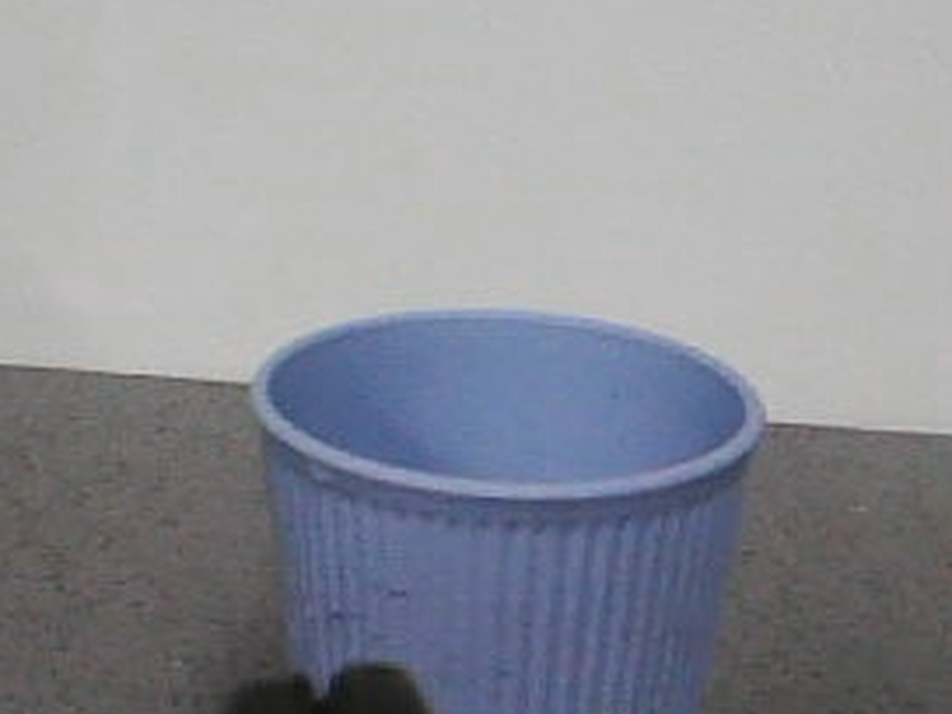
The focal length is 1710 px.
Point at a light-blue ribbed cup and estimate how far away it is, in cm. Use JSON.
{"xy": [505, 491], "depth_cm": 24.0}
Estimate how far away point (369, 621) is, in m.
0.258
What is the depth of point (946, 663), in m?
0.414
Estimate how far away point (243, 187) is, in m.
0.573
